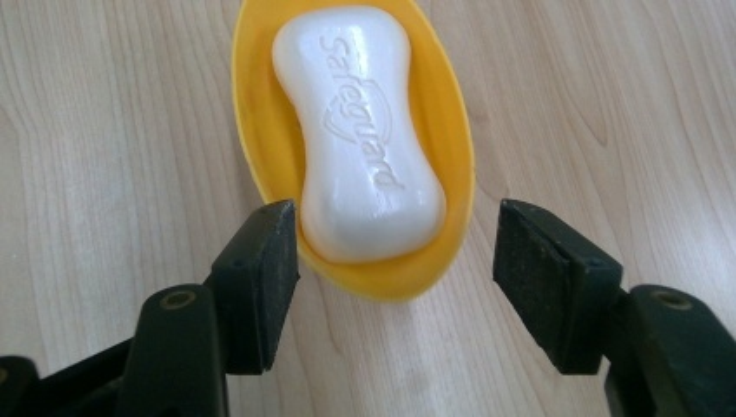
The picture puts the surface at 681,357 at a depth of 53 millimetres.
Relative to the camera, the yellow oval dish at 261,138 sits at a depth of 131 millimetres.
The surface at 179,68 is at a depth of 180 millimetres.
